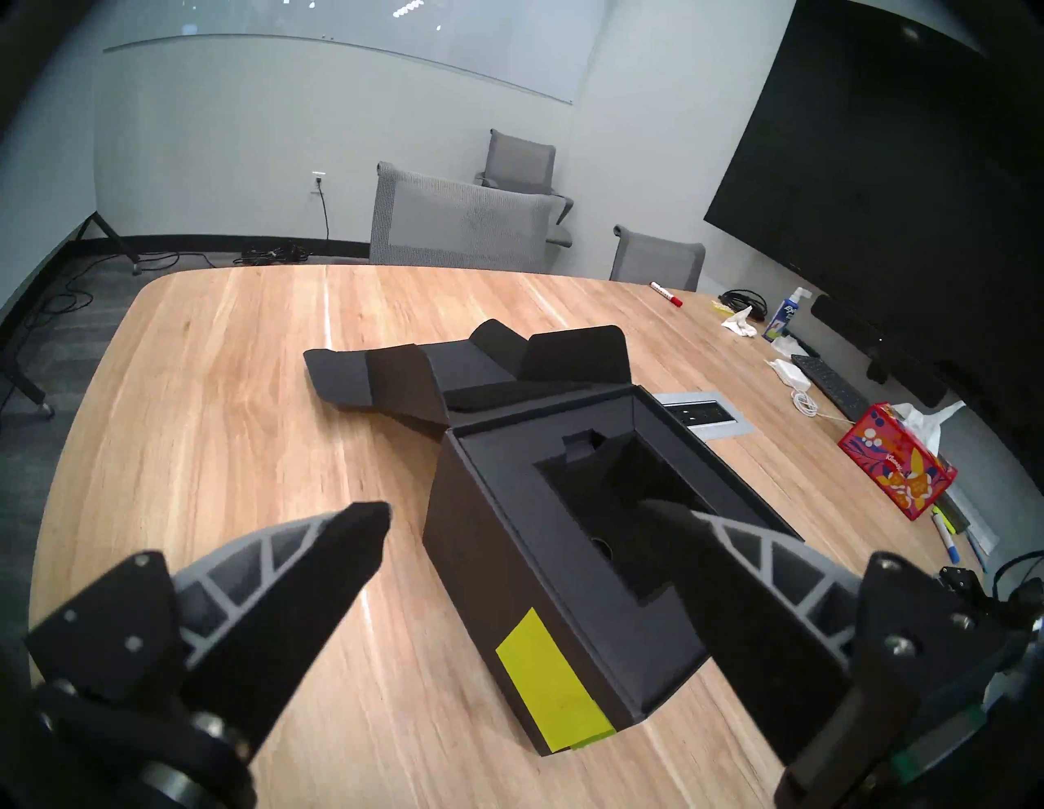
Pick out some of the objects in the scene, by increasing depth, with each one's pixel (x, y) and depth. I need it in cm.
black cardboard box: [532, 508], 26.1 cm
red tissue box: [904, 463], 66.1 cm
gray mesh chair: [419, 219], 90.5 cm
black soundbar: [887, 359], 93.5 cm
black keyboard: [847, 399], 97.5 cm
spray bottle: [787, 309], 112.9 cm
crumpled white tissue: [737, 323], 116.6 cm
crumpled white tissue: [786, 345], 118.5 cm
gray mesh chair: [642, 259], 124.2 cm
coiled black cable: [737, 300], 140.2 cm
gray mesh chair: [514, 164], 229.7 cm

